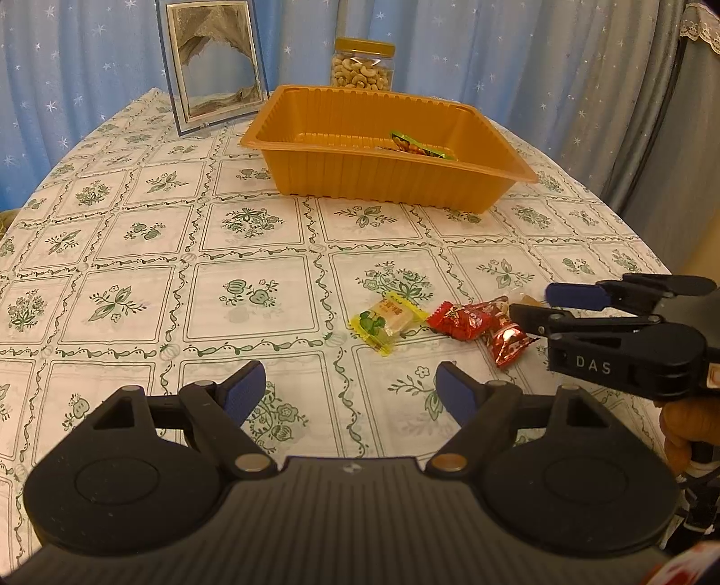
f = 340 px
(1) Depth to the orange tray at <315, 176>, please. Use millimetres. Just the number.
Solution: 288
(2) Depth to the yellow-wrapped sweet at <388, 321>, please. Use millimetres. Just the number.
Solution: 199
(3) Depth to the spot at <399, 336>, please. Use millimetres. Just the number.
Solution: 206
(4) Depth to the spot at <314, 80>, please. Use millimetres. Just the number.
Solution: 662
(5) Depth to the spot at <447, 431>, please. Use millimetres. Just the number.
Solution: 162
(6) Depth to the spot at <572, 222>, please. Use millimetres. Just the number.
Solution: 348
